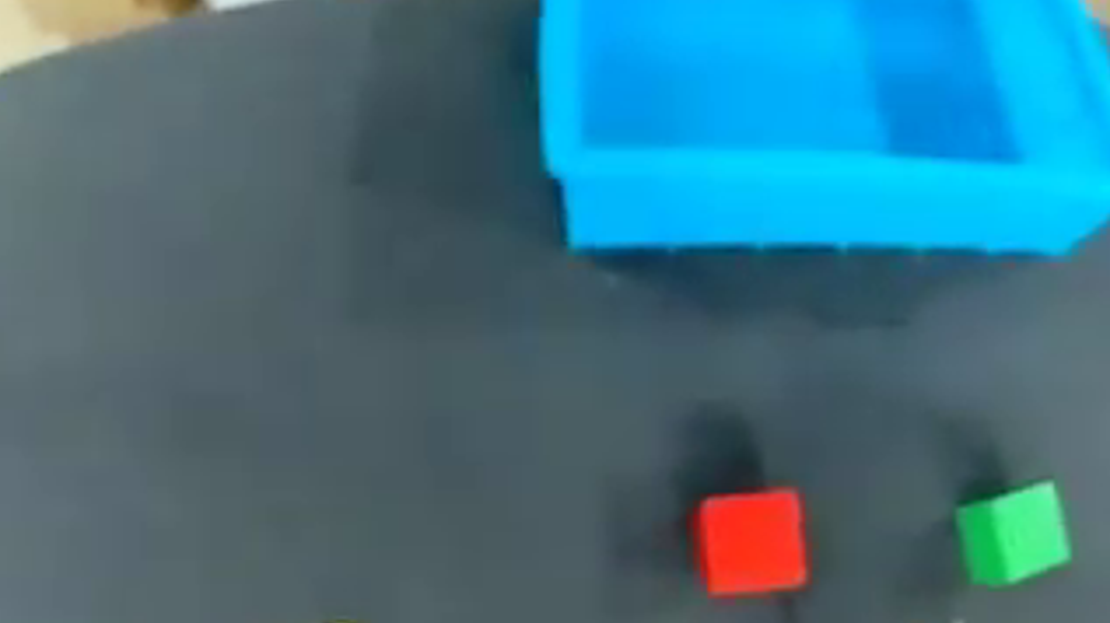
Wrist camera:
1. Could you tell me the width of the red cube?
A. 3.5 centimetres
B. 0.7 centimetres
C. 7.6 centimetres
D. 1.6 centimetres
A.
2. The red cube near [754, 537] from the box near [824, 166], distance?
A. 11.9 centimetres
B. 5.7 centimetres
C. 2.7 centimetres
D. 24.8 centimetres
A.
